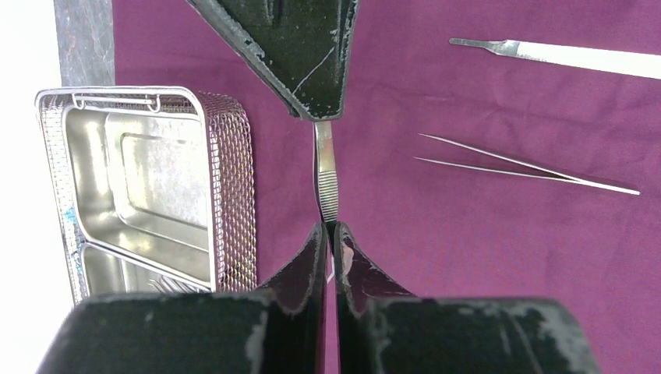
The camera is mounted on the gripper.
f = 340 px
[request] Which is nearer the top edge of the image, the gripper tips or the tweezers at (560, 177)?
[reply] the tweezers at (560, 177)
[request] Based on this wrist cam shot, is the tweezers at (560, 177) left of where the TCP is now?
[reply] nope
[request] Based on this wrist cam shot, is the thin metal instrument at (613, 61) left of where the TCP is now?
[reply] nope
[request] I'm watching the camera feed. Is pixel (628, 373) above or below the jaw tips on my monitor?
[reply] below
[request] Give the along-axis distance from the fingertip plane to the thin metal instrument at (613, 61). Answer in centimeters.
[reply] 9 centimeters
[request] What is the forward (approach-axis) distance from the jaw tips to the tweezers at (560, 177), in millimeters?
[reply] 55 millimeters
